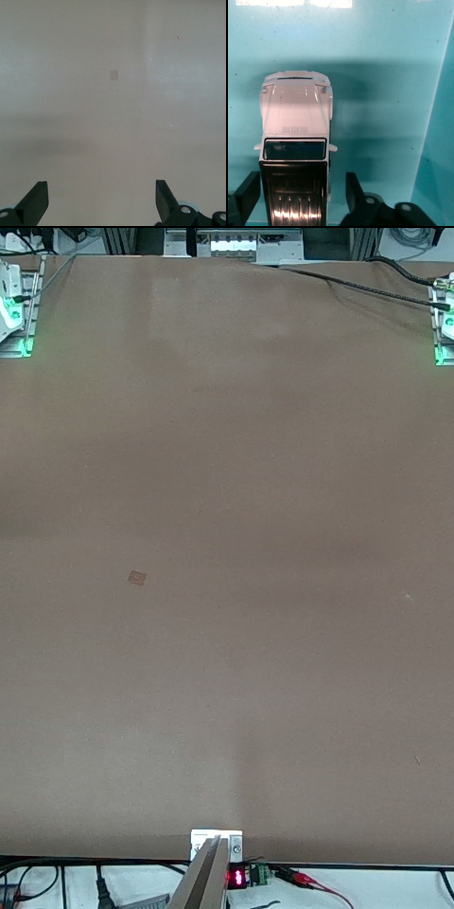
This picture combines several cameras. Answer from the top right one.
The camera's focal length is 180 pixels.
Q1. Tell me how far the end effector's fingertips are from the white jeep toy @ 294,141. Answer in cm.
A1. 6.1 centimeters

